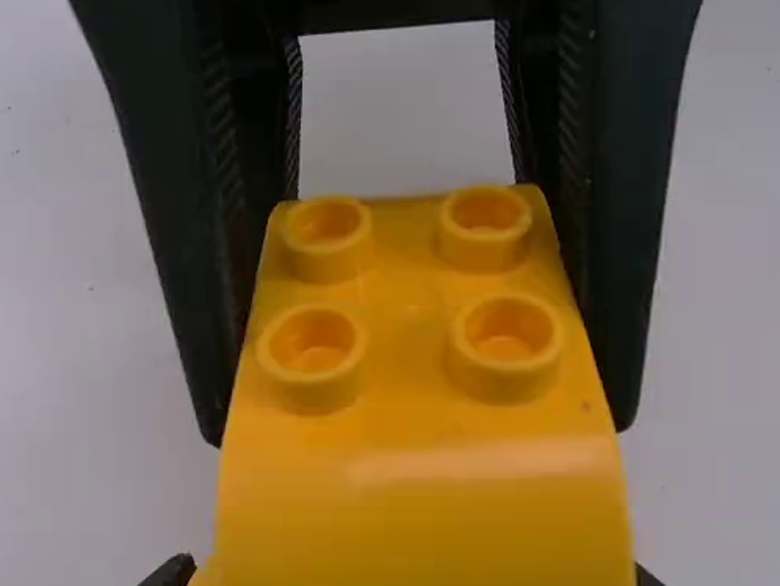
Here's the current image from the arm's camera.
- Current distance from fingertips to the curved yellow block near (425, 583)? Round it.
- The curved yellow block near (425, 583) sits 2 in from the gripper's fingertips.
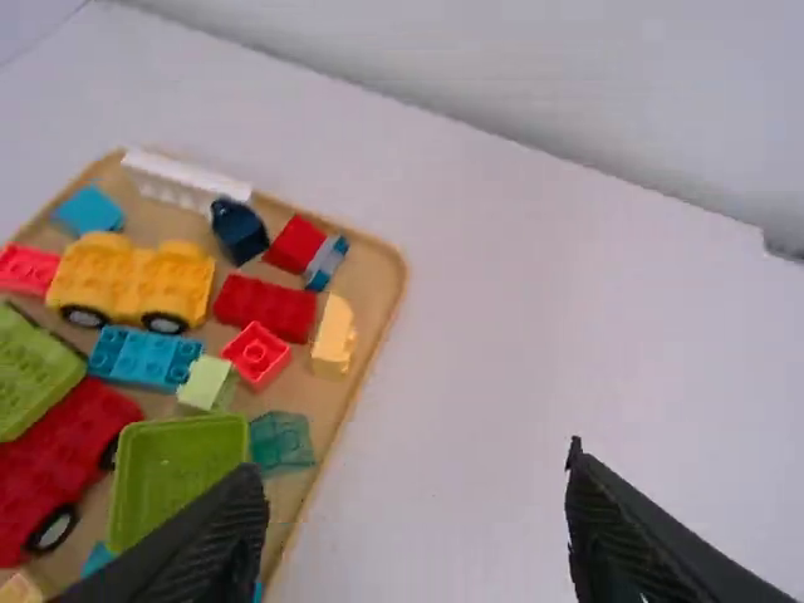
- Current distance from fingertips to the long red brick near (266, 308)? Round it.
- The long red brick near (266, 308) sits 10 in from the gripper's fingertips.
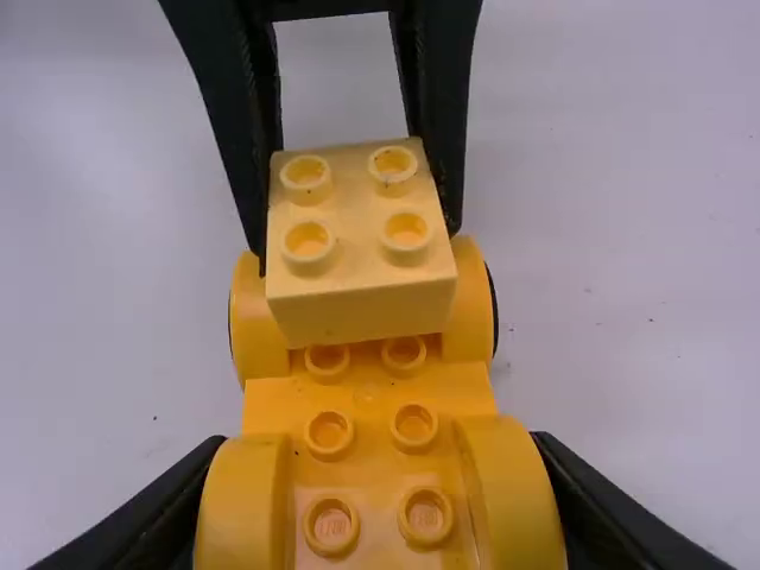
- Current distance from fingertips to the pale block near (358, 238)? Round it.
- The pale block near (358, 238) sits 2 in from the gripper's fingertips.
